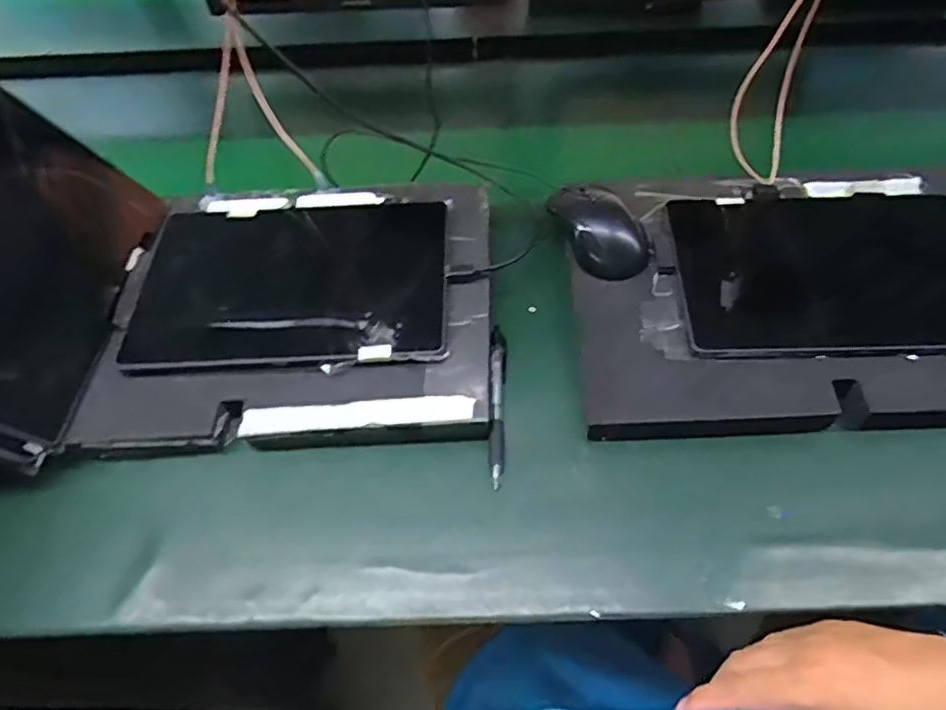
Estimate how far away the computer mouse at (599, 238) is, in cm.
56.2
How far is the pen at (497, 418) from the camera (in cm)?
49.8
